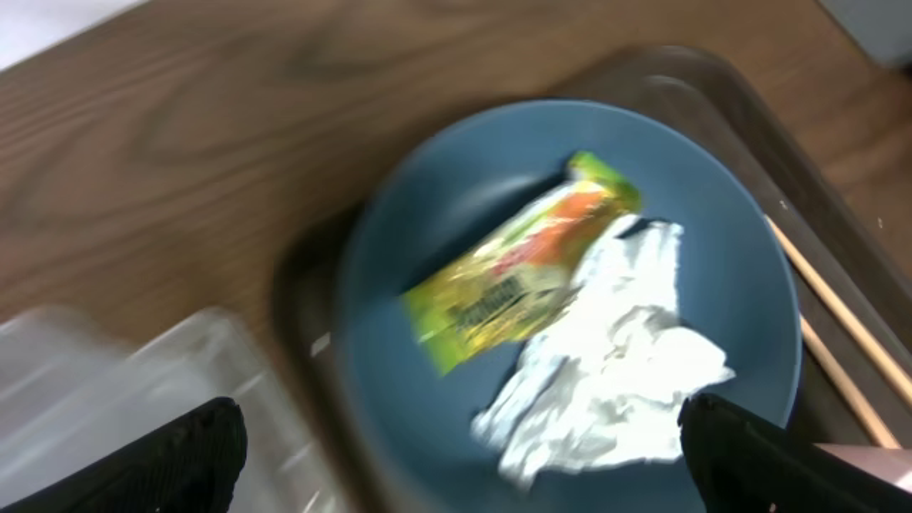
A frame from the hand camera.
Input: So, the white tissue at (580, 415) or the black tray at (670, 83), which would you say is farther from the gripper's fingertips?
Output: black tray
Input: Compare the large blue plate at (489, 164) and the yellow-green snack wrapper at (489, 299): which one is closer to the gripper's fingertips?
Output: yellow-green snack wrapper
